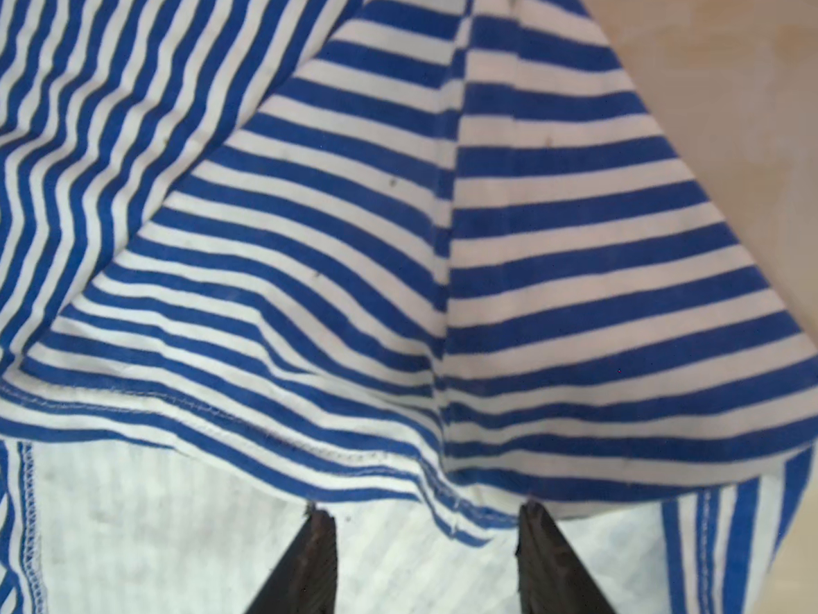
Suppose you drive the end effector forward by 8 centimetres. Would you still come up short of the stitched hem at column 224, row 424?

no

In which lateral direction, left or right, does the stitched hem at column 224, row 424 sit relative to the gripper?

left

